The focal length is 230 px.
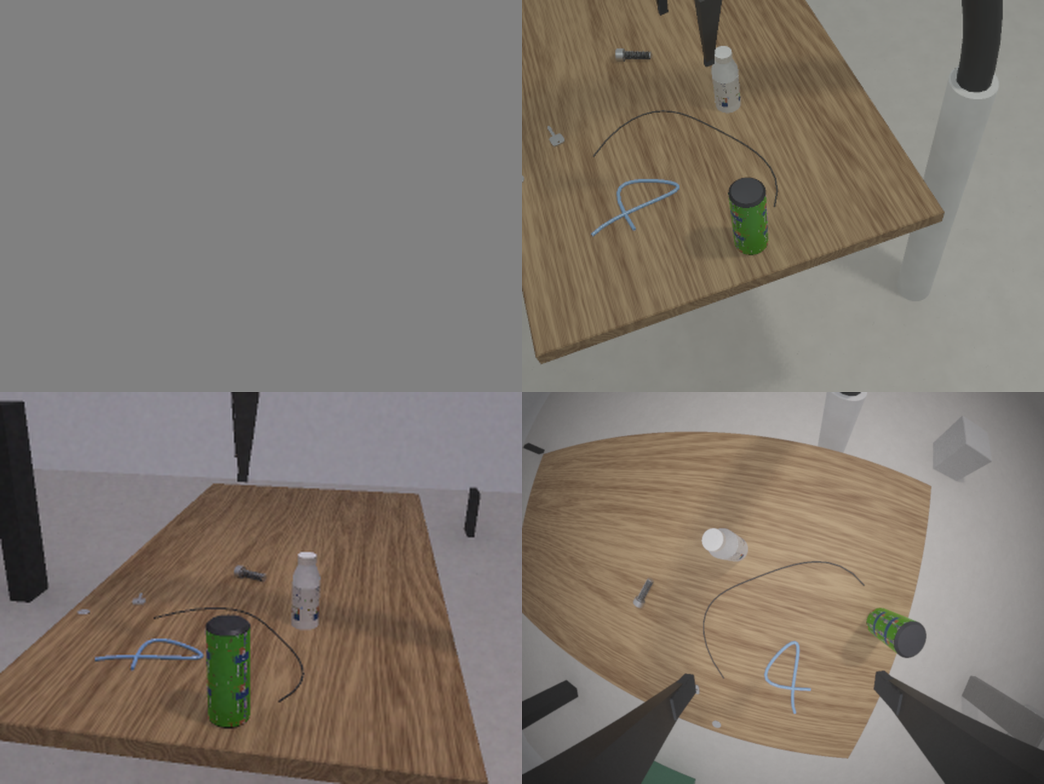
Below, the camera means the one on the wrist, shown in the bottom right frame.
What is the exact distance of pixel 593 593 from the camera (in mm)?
428

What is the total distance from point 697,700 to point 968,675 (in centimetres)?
169.1

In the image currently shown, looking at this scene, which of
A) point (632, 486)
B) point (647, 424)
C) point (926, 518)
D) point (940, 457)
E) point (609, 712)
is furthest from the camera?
point (609, 712)

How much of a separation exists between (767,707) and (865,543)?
377 millimetres

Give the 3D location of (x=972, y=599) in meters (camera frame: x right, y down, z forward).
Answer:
(1.217, 0.071, 1.100)

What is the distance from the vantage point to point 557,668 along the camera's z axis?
4.321 ft

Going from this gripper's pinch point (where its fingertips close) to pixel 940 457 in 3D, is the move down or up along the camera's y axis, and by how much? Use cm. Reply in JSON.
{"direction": "up", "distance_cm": 83.6}

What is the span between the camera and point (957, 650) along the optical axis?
112.5 centimetres

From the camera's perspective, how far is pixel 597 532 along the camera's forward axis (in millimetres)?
418

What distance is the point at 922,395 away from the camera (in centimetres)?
101.7

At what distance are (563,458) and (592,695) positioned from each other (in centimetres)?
185.0

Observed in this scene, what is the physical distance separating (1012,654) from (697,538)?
222.3cm

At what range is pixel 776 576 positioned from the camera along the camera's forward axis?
40.3 centimetres

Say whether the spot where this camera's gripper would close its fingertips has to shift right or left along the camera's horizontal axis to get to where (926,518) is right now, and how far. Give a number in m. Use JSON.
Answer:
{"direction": "right", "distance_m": 0.288}

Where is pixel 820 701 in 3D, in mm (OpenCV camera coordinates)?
(77, 230, 414)

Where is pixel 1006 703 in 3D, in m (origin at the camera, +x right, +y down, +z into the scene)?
(1.296, 0.671, 0.723)

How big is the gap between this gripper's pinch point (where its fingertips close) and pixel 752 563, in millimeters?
304

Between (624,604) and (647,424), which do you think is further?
(647,424)

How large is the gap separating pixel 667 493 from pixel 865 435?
4.009ft

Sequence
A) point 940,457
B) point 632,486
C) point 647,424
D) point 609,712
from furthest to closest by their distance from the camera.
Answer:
point 609,712 > point 647,424 > point 940,457 > point 632,486

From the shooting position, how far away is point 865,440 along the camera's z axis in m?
1.079

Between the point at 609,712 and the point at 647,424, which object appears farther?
the point at 609,712

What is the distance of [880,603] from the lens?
1.299ft

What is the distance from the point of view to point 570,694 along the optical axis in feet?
3.977

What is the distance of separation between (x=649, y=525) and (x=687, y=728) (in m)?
1.426

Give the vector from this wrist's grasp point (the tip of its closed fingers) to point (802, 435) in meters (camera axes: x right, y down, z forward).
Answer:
(0.109, -0.935, 0.975)

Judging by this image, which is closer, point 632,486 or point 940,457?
point 632,486
